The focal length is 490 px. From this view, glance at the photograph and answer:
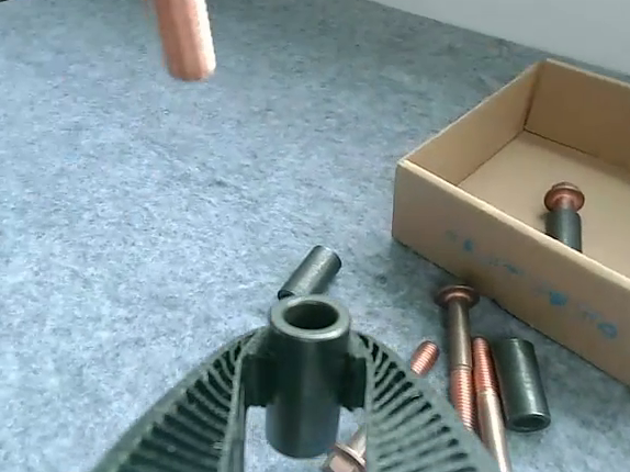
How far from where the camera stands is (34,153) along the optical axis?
35.0 centimetres

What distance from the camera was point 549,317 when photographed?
0.706 ft

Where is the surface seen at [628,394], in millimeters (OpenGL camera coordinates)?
(132, -67, -202)

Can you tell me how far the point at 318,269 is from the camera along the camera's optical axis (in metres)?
0.242

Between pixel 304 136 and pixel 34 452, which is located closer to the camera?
pixel 34 452

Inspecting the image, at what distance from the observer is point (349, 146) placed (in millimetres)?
338

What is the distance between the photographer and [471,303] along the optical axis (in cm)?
23.2

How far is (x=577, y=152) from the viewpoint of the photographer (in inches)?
12.45

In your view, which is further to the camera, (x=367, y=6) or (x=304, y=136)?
(x=367, y=6)

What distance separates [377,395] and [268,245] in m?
0.184

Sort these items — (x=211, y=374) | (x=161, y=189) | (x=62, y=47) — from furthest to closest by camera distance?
(x=62, y=47)
(x=161, y=189)
(x=211, y=374)

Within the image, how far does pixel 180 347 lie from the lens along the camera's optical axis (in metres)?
0.232

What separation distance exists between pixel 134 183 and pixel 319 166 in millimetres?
118

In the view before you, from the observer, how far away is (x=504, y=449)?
7.12 inches

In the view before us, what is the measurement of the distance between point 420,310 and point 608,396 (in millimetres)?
86

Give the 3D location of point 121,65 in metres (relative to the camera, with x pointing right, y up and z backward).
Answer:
(-0.166, 0.146, -0.437)

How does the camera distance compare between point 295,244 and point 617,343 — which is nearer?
point 617,343

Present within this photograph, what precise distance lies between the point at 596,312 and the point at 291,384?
14.4 cm

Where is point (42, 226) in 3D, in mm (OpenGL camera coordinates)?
(-159, 5, -297)

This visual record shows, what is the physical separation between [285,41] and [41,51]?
0.729 ft

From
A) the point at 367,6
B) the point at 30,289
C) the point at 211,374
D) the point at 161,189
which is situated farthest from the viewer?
the point at 367,6

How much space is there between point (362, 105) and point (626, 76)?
0.700ft

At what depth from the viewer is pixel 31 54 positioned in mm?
461
